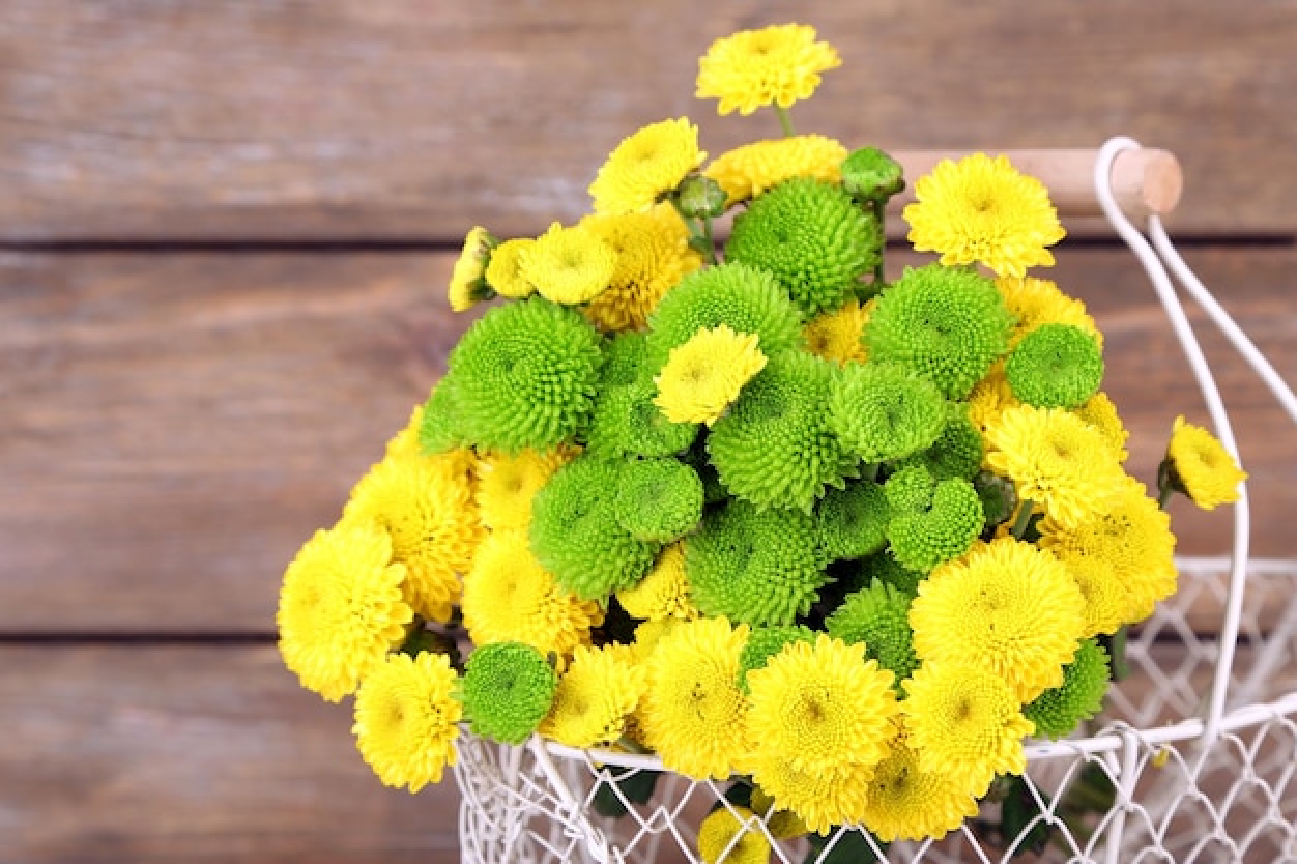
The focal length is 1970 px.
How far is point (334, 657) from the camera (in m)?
0.50
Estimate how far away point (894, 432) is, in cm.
45.4
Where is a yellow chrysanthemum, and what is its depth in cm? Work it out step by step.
Position in the image: (340, 608)
Endpoints: (320, 693), (361, 525)
Size in the image = √((361 - 320)² + (693 - 525)²) = 173 px
Physical size ≈ 4.4 cm
Depth = focal length · physical size / size in the image = 1970 · 4.4 / 173 = 50.1 cm
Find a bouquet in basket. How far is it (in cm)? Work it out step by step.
Position in the image: (751, 490)
Endpoints: (286, 597), (1206, 432)
Size in the image = √((1206 - 286)² + (597 - 432)²) = 935 px
Physical size ≈ 22.9 cm
Depth = focal length · physical size / size in the image = 1970 · 22.9 / 935 = 48.2 cm
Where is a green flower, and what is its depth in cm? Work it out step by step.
Position in the image: (525, 376)
Endpoints: (463, 436), (583, 318)
Size in the image = √((583 - 463)² + (436 - 318)²) = 168 px
Physical size ≈ 4.2 cm
Depth = focal length · physical size / size in the image = 1970 · 4.2 / 168 = 49.2 cm
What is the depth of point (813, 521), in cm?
47.8
